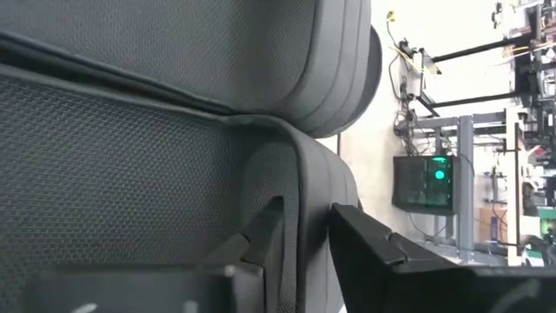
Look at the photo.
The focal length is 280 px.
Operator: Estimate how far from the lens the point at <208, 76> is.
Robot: 0.109 meters.
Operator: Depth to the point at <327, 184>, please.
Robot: 0.102 meters.
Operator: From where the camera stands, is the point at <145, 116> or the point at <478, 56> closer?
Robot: The point at <145, 116>.
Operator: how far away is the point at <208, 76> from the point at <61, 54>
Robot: 0.046 meters.
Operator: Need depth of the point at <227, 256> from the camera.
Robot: 0.061 meters.
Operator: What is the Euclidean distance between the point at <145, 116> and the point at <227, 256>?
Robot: 0.058 meters.
